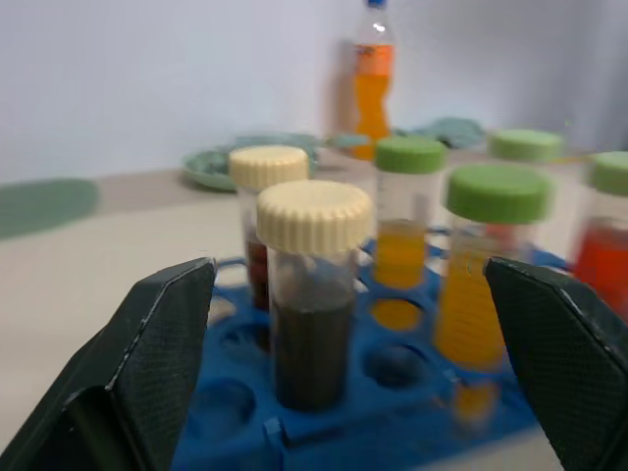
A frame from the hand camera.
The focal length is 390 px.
<question>Out of the spot at pixel column 390, row 310 and the tube at column 313, row 305, which one is the farther away?</question>
<answer>spot at pixel column 390, row 310</answer>
<question>Out of the spot at pixel column 456, row 287 and the spot at pixel column 298, row 266, which one is the farther away?</question>
<answer>spot at pixel column 456, row 287</answer>
<question>Out of the spot at pixel column 406, row 342 and the spot at pixel column 307, row 451, which one is the farther away?</question>
<answer>spot at pixel column 406, row 342</answer>
